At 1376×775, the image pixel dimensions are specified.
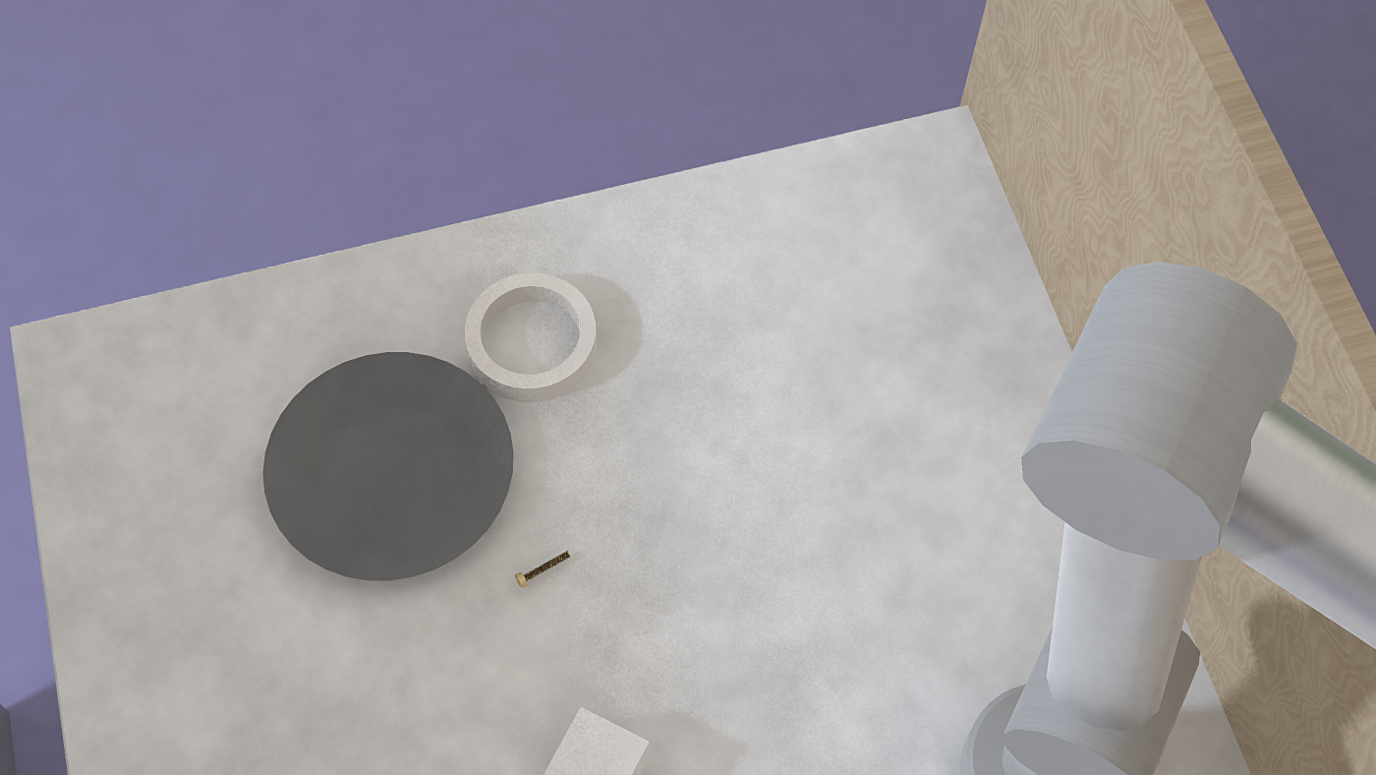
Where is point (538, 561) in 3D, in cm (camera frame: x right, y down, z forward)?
(-10.9, 12.6, 129.0)

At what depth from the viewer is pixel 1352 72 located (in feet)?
8.311

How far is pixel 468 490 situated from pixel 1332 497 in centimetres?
71.6

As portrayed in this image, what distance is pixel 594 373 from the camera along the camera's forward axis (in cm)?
135.7

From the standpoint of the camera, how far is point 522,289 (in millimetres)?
1366

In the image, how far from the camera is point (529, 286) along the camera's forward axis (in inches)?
53.67

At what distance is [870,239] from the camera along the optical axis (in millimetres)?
1413

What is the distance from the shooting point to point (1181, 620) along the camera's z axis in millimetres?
900

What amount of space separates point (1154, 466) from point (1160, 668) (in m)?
0.276

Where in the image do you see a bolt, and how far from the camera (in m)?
(540,569), 1.279 m

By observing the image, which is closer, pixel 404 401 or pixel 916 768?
pixel 916 768

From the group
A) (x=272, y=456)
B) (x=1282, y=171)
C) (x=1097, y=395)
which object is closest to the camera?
(x=1097, y=395)

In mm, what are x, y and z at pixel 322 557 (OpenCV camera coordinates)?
(-262, 122, 1272)

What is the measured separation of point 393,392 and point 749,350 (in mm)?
274

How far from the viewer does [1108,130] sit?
1197 mm

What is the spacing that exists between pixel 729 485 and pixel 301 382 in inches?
13.27

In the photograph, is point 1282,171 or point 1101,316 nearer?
point 1101,316

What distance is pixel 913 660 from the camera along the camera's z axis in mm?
1260
